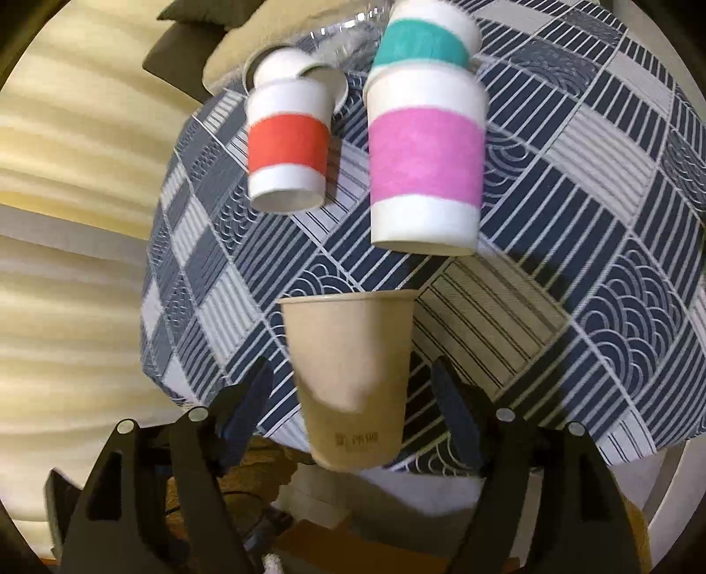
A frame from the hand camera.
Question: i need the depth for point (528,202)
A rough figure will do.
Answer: About 13 cm

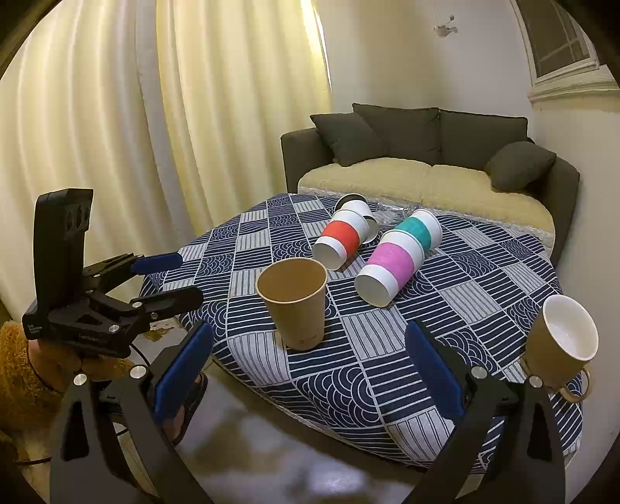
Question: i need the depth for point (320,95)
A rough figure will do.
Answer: About 145 cm

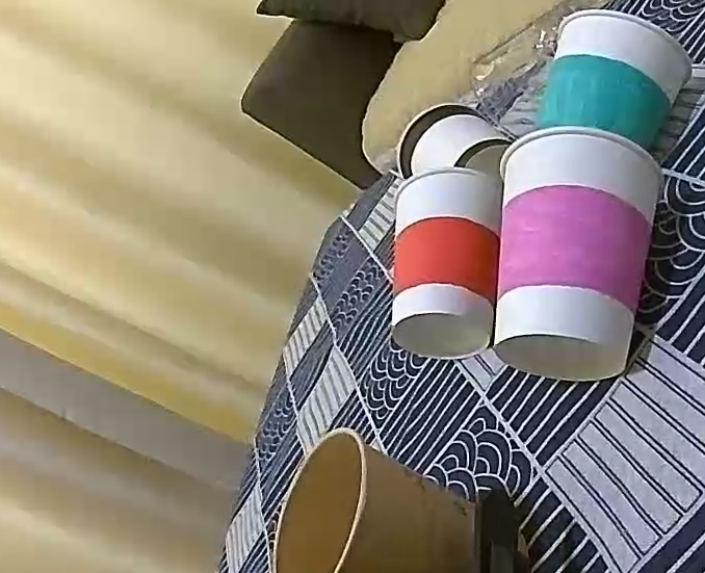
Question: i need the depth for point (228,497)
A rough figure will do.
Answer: About 101 cm

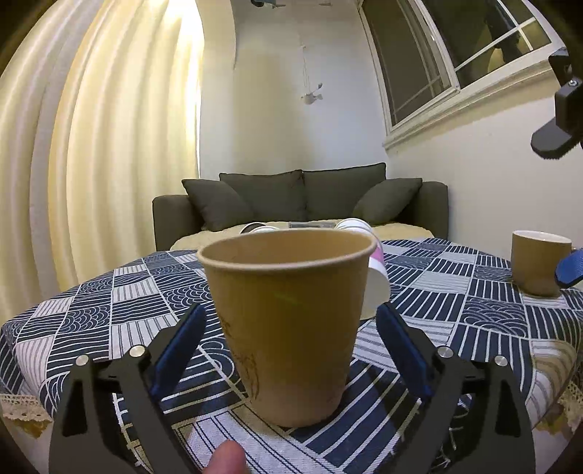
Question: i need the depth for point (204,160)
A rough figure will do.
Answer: About 149 cm

